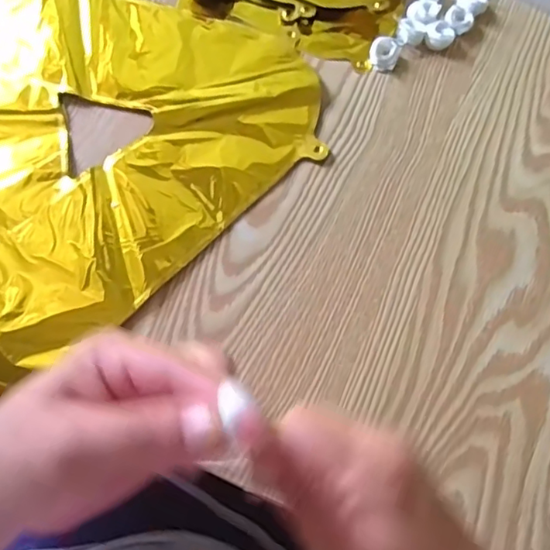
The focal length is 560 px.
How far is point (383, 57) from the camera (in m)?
0.42
